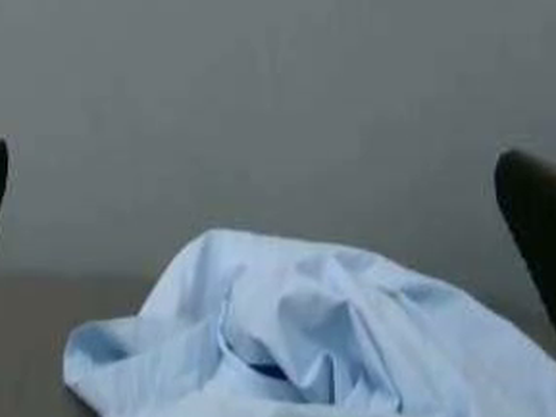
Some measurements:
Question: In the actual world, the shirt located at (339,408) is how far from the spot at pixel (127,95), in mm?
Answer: The Euclidean distance from the shirt located at (339,408) to the spot at pixel (127,95) measures 412mm.

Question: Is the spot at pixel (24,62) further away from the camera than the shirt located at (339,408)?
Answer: yes

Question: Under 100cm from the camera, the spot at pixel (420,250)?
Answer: yes

